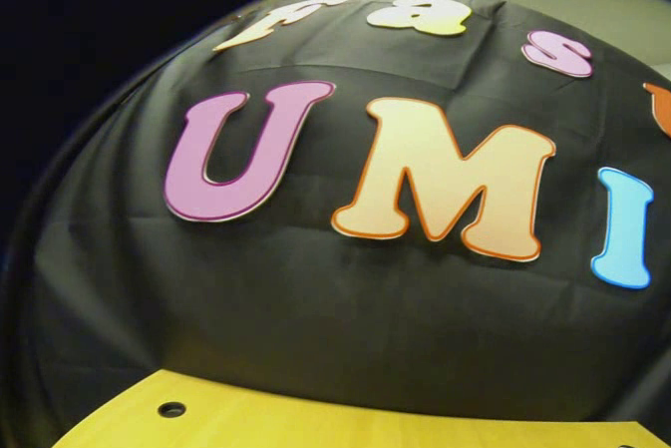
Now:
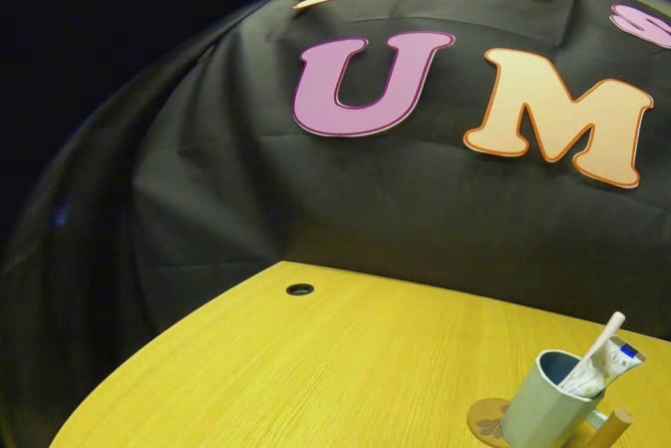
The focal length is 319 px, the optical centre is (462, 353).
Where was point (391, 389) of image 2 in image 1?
out of view
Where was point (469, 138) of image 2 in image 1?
[338, 219]
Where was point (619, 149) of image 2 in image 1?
[515, 213]
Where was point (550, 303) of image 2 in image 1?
[451, 406]
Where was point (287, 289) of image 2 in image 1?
[159, 409]
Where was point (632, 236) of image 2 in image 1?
[536, 318]
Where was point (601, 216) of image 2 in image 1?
[498, 299]
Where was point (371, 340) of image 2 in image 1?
out of view
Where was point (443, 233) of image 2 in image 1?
[317, 338]
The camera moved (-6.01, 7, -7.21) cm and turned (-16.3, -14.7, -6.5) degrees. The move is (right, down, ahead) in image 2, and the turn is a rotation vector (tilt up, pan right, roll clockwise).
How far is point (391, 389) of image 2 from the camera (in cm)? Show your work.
Same point in image 1: out of view, so can't triangulate
Depth: about 36.8 cm
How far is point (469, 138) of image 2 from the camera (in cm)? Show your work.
Same point in image 1: (338, 219)
Lens distortion: too large to triangulate
Depth: about 43.5 cm
